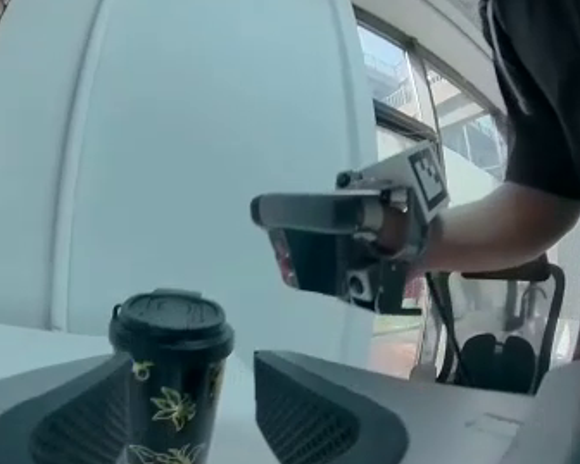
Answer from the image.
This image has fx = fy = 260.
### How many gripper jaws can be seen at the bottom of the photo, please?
There are two gripper jaws at the bottom of the photo.

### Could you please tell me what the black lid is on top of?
A dark cup with a leafy pattern

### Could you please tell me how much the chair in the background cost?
I'm sorry, I can't tell what the chair cost from a photo.

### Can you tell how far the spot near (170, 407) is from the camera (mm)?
123mm

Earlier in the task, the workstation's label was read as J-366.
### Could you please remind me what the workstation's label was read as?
The workstation's label was read as J-366.

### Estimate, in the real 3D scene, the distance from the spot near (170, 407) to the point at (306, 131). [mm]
847mm

